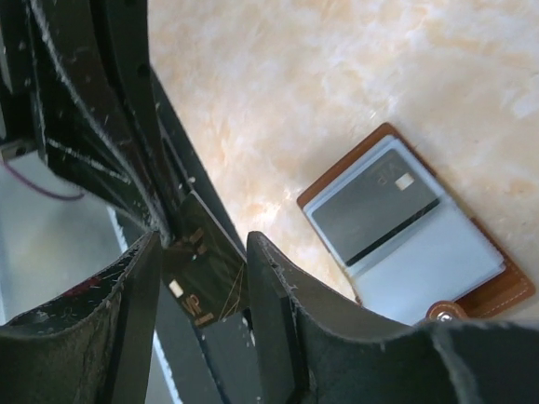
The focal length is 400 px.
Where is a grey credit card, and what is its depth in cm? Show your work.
Location: (385, 199)
Edge pixels: (329, 240), (416, 175)
Size in pixels = √((416 - 329)² + (240 - 175)²) = 109 px
Real size ≈ 8.4 cm
Distance from the camera = focal length · real size / size in pixels = 400 · 8.4 / 109 = 30.8 cm
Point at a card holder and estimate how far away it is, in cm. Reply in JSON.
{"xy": [508, 288], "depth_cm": 22.8}
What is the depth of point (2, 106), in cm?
18.7
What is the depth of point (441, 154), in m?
0.30
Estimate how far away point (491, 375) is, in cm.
3.0
